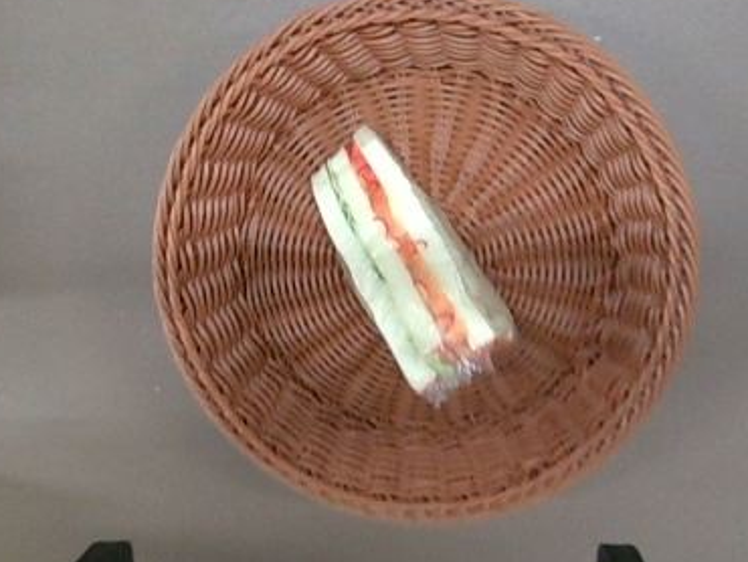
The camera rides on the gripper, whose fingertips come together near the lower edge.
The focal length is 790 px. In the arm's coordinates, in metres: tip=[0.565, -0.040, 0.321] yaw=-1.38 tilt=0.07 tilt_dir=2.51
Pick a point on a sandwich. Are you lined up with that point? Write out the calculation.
Sandwich: at (409, 269)
Spot straight below the gripper: (423, 323)
Gap right in the image ≈ -0.007 m
Gap up in the image ≈ 0.022 m
Image right, in the arm's axes = (cos(yaw), sin(yaw)) = (cos(-1.38), sin(-1.38)) = (0.190, -0.982)
Image up, in the arm's axes = (-sin(yaw), cos(yaw)) = (0.982, 0.190)
Move = gap right × image right + gap up × image up = -0.007 × (0.190, -0.982) + 0.022 × (0.982, 0.190) = (0.020, 0.011) m
New position = tip + move = (0.565, -0.040) + (0.020, 0.011) = (0.585, -0.029) m
Distance to move = √(0.020² + 0.011²) = 0.023 m
Lined up (within 0.02 m)? 0.023 ≥ 0.02, so no
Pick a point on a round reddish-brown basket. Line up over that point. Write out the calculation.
Round reddish-brown basket: at (587, 112)
Spot straight below the gripper: (423, 323)
Gap right in the image ≈ 0.085 m
Gap up in the image ≈ 0.096 m
Image right, in the arm's axes = (cos(yaw), sin(yaw)) = (cos(-1.38), sin(-1.38)) = (0.190, -0.982)
Image up, in the arm's axes = (-sin(yaw), cos(yaw)) = (0.982, 0.190)
Move = gap right × image right + gap up × image up = 0.085 × (0.190, -0.982) + 0.096 × (0.982, 0.190) = (0.110, -0.065) m
New position = tip + move = (0.565, -0.040) + (0.110, -0.065) = (0.675, -0.105) m
Distance to move = √(0.110² + (-0.065)²) = 0.128 m
Already lined up (within 0.02 m)? 0.128 ≥ 0.02, so no
